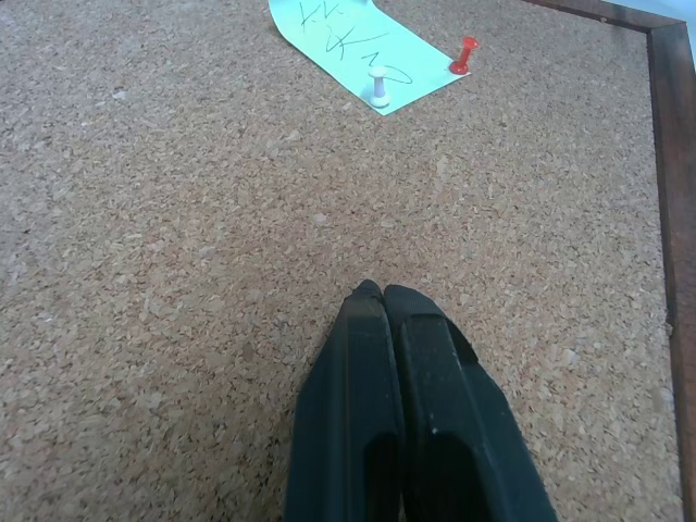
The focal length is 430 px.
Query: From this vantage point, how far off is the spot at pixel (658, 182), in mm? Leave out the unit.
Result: 144
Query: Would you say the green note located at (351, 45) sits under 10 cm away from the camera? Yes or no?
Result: No.
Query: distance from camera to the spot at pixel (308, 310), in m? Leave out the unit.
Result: 0.105
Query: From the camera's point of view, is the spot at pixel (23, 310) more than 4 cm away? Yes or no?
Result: Yes.
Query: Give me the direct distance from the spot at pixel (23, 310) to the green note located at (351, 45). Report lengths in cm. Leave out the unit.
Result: 14.9
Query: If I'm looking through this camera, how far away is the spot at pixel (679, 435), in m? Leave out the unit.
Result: 0.096
